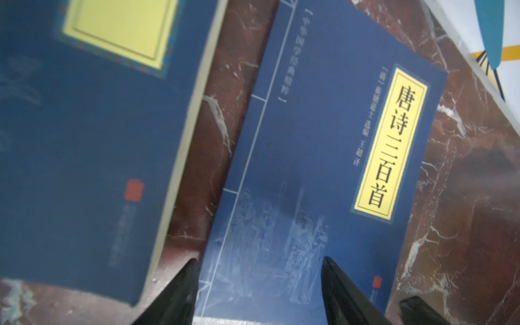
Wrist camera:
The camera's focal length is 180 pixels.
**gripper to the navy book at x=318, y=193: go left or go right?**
Right

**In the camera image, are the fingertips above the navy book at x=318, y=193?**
No

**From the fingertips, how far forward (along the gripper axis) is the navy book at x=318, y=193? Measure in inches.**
1.2 in

